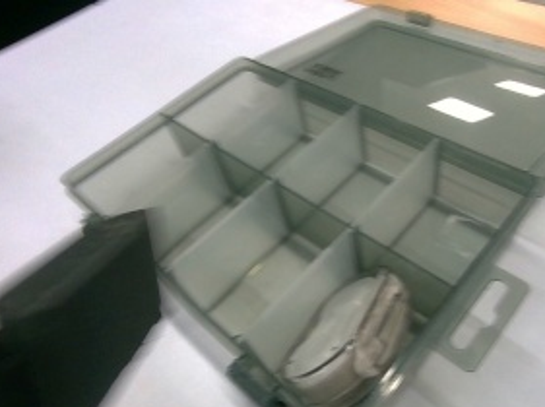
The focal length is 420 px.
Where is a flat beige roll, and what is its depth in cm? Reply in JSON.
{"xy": [352, 344], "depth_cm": 14.5}
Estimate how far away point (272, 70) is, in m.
0.250
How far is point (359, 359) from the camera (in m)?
0.140
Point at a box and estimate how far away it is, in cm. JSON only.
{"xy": [313, 183], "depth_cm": 22.2}
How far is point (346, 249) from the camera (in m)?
0.177
